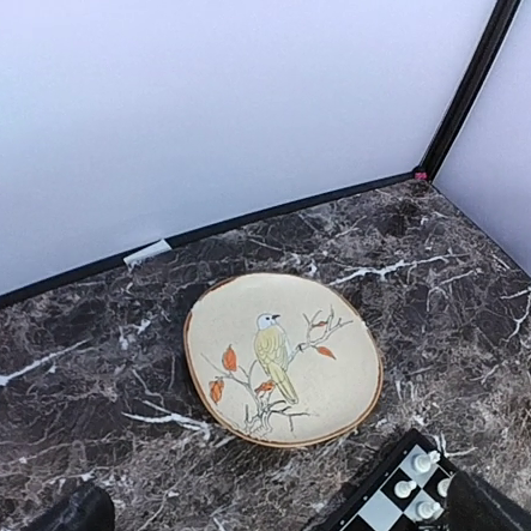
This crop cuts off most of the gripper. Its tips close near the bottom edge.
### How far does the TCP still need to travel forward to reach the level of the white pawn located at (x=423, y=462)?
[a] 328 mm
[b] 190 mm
b

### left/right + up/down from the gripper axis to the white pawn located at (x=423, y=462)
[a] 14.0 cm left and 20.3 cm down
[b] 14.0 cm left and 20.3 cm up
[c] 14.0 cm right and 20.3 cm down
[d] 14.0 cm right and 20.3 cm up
c

